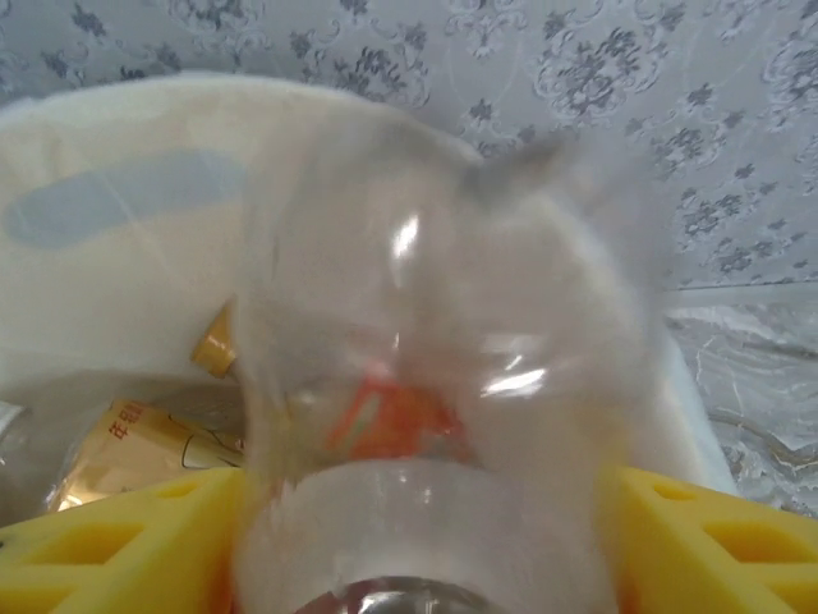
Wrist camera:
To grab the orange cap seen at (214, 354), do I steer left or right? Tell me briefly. Left, I think.
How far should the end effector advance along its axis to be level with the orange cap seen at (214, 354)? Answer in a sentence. That'd be 0.138 meters.
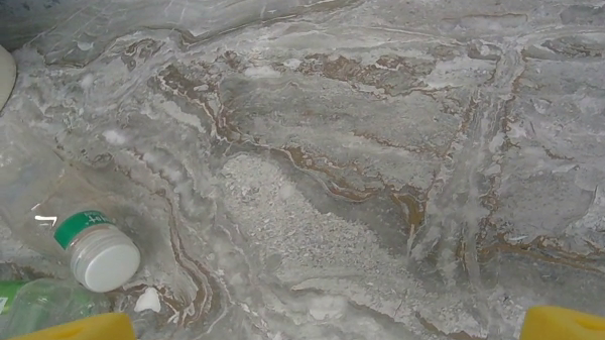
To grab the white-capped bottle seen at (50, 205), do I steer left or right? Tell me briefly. Left, I think.
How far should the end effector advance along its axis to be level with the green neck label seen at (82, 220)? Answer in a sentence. That'd be 0.168 meters.
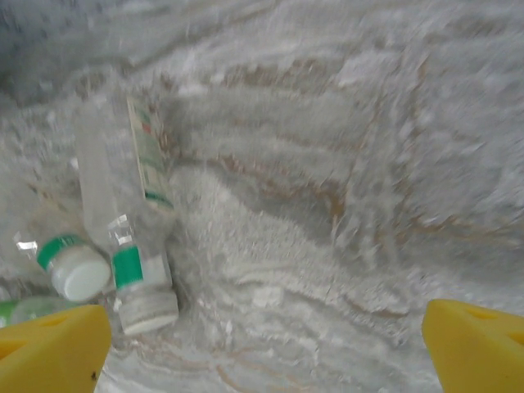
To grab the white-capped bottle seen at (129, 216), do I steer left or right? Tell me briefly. Left, I think.
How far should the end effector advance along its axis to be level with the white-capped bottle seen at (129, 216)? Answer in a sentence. That'd be 0.139 meters.
